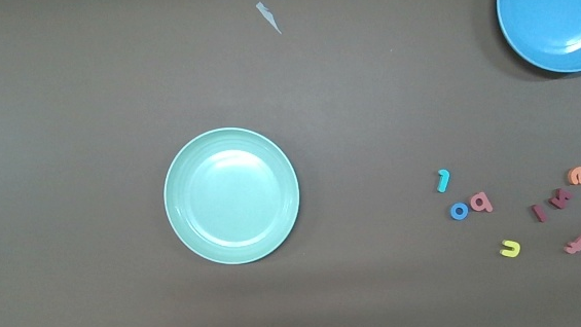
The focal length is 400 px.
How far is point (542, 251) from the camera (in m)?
0.585
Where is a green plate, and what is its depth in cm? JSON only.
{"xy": [231, 195], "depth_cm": 59.6}
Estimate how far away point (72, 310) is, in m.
0.636
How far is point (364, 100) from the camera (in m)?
0.576
